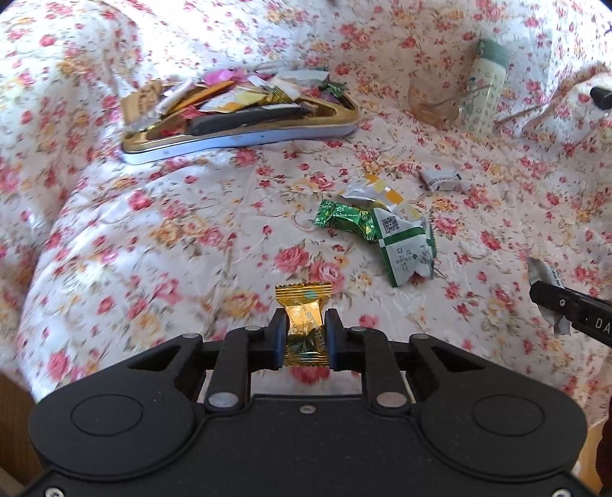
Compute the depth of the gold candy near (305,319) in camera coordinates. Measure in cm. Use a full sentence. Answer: In camera coordinates, the gold candy near (305,319) has a depth of 14.4 cm.
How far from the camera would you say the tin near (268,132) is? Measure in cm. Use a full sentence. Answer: By my estimate, the tin near (268,132) is 30.1 cm from the camera.
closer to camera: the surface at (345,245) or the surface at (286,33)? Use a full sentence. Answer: Between the surface at (345,245) and the surface at (286,33), the lens is nearest to the surface at (345,245).
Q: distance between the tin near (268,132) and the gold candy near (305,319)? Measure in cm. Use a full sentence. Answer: The vector from the tin near (268,132) to the gold candy near (305,319) has a length of 23.4 cm.
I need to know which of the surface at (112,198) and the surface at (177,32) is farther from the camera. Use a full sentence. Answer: Comparing the surface at (112,198) with the surface at (177,32), the object at greater depth is the surface at (177,32).
